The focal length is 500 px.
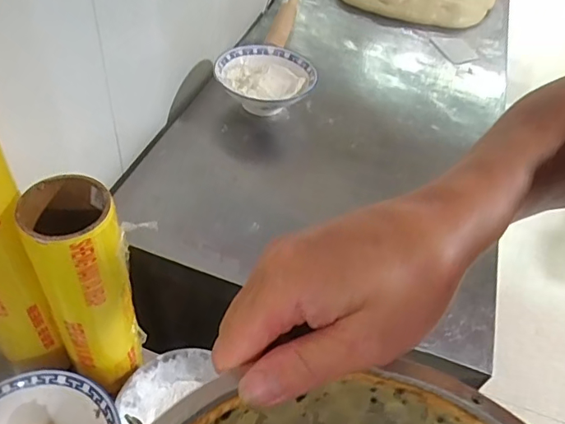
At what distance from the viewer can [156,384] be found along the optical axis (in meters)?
0.631

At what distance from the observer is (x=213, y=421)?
0.210 m

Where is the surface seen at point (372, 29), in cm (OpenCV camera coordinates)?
(22.6, -45.9, 127.2)

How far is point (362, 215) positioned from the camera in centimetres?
23.7

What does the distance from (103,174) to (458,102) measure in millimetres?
754

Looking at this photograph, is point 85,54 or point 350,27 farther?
point 350,27

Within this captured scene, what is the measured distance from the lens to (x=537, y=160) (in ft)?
0.909

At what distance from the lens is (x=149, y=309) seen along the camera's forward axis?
1038mm

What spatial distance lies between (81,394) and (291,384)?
0.440 metres

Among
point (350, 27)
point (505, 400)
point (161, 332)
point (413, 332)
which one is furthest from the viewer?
point (505, 400)

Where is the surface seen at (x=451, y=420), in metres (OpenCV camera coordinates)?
(0.078, 0.096, 0.235)

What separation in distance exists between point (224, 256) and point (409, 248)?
1.743 feet

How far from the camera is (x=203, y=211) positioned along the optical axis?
0.786m

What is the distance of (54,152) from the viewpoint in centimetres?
77.3

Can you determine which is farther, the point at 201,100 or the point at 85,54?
the point at 201,100

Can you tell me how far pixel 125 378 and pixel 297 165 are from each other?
0.480 metres

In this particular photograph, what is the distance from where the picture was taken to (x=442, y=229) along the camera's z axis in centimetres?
22.7

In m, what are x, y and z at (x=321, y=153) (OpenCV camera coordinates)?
(0.071, -0.108, 0.932)

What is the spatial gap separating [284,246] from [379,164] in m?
0.710

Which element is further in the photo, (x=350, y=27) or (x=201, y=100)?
(x=350, y=27)

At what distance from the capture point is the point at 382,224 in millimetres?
227

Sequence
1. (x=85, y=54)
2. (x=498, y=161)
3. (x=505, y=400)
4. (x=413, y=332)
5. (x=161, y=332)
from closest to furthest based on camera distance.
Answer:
(x=413, y=332)
(x=498, y=161)
(x=85, y=54)
(x=161, y=332)
(x=505, y=400)

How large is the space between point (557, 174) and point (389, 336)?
15.3cm
